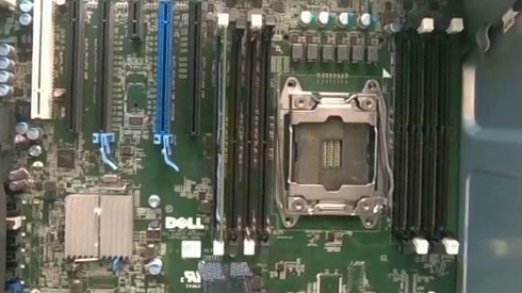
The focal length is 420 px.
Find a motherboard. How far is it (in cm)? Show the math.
Pixel: (241, 98)
Endpoints: (16, 131), (456, 131)
Size in pixels = 456 − 16 = 440 px
True size ≈ 30.5 cm
Depth = focal length × true size / size in pixels = 420 × 30.5 / 440 = 29.1 cm
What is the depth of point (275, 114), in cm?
29.1
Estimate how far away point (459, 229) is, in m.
0.291
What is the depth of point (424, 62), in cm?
29.2
